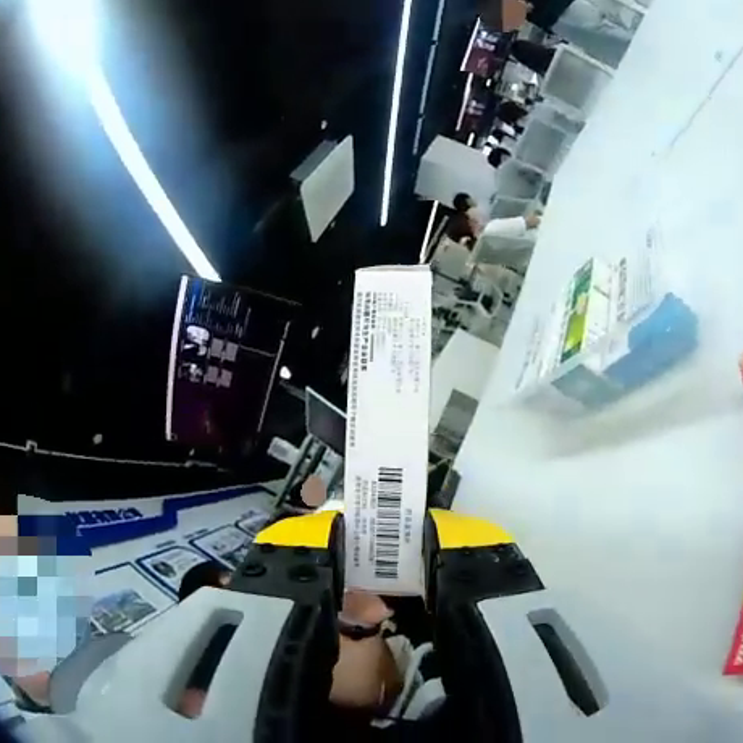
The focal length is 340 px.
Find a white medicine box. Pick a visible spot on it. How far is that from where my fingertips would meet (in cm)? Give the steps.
Where the fingertips would meet: at (410, 501), depth ≈ 12.8 cm
White medicine box: at (390, 436), depth ≈ 11.2 cm
Forward = object depth - fingertip depth = 11.2 - 12.8 = -1.6 cm
Right of the fingertips ≈ -0.9 cm
Down from the fingertips ≈ -3.0 cm
Straight-line distance = √(forward² + right² + down²) = √((-1.6)² + (-0.9)² + (-3.0)²) = 3.5 cm
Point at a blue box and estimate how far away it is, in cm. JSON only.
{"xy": [646, 340], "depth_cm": 17.8}
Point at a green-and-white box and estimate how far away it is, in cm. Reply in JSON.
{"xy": [579, 310], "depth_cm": 26.6}
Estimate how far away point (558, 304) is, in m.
0.320
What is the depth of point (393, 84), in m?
3.172
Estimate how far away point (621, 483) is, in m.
0.185
